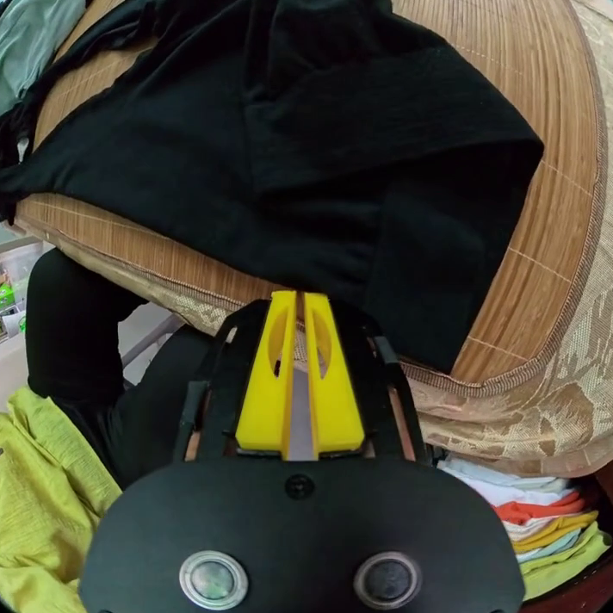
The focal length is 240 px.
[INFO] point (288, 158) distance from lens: 0.14 m
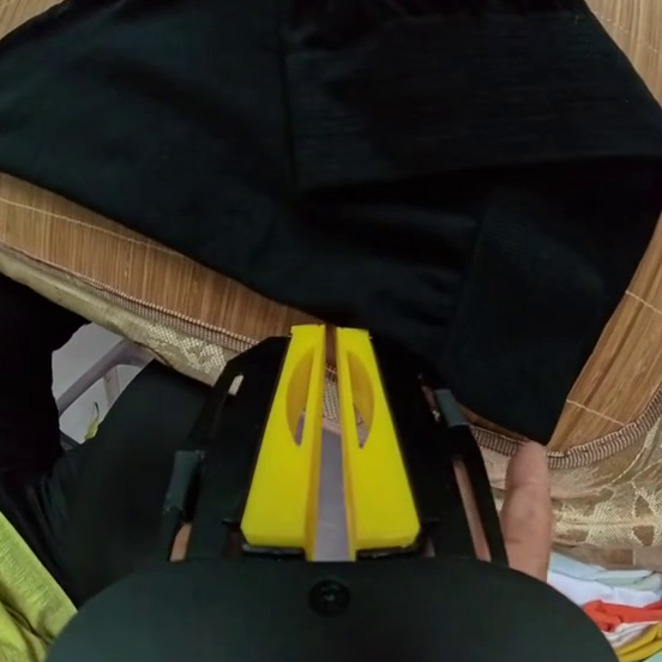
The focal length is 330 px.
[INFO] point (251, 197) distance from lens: 0.16 m
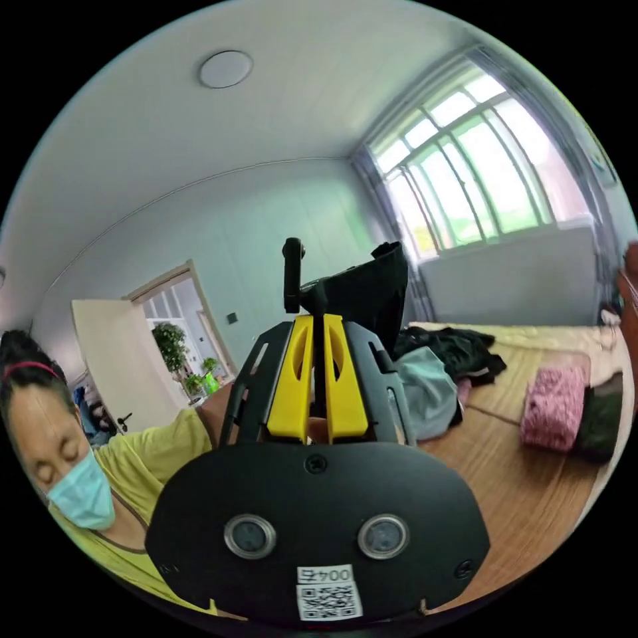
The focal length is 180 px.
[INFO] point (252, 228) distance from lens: 1.90 m
